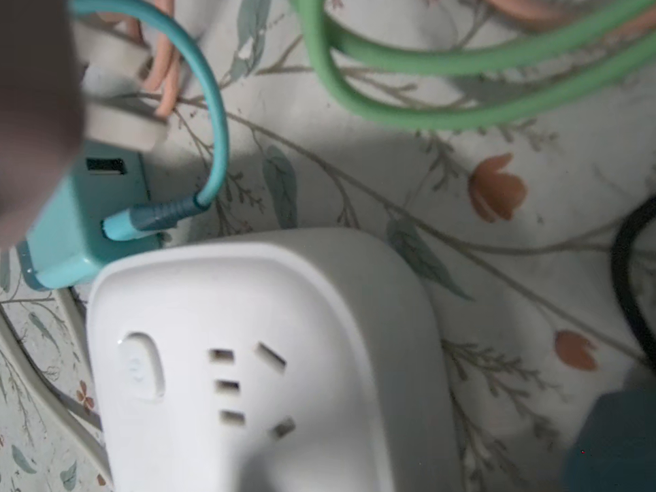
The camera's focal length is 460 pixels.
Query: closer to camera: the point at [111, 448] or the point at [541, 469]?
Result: the point at [541, 469]
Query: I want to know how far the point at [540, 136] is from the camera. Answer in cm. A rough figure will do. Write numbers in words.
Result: eight centimetres
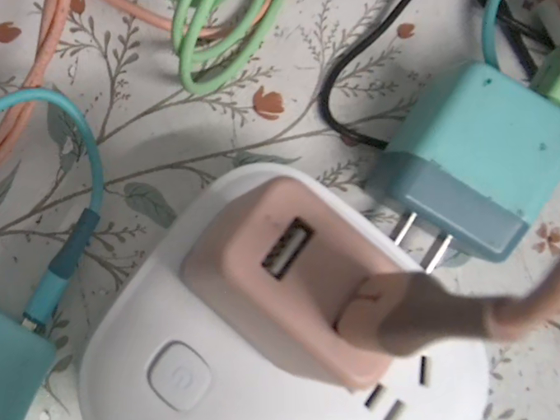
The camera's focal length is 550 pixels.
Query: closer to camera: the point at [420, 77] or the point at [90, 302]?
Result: the point at [90, 302]
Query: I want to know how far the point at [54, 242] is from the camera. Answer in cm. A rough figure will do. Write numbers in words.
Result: eighteen centimetres
